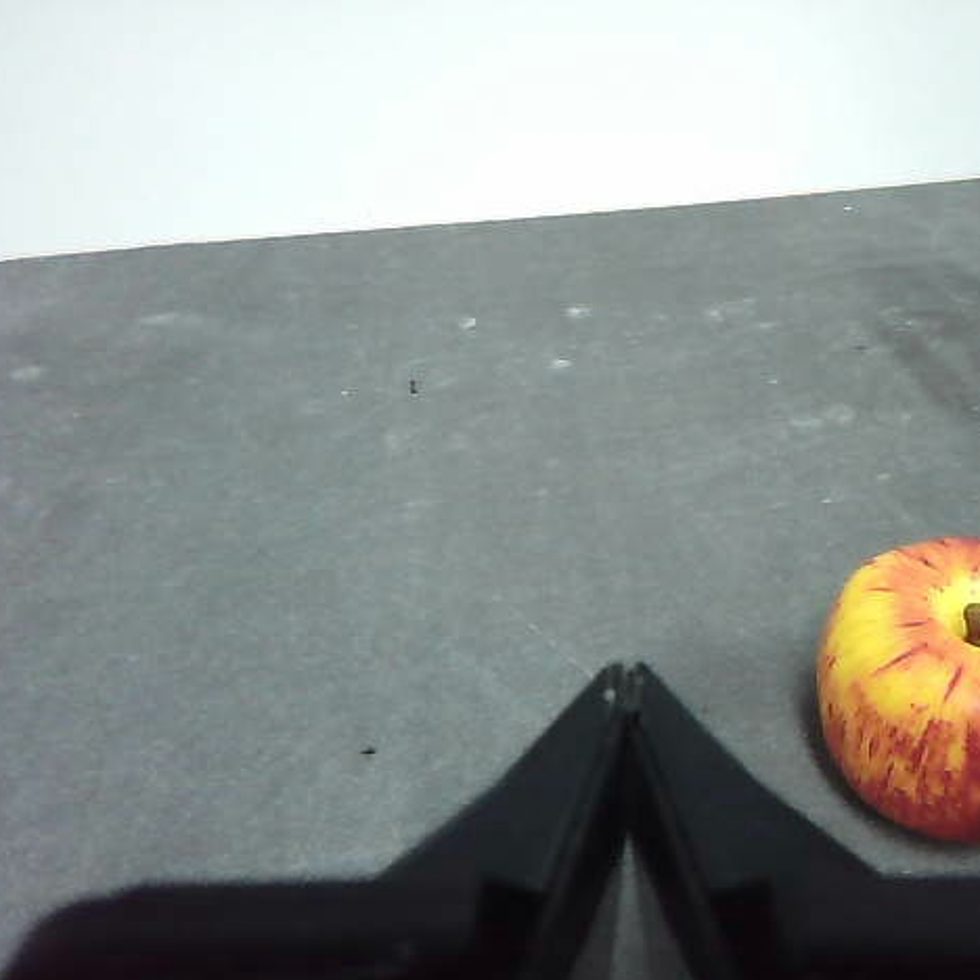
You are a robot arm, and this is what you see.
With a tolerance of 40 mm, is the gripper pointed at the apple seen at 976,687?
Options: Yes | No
No
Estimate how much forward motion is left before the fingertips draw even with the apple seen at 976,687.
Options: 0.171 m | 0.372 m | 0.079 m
0.079 m
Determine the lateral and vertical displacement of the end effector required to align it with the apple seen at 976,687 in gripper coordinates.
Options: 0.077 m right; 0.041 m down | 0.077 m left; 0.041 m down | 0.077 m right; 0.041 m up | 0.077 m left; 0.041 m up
0.077 m right; 0.041 m down
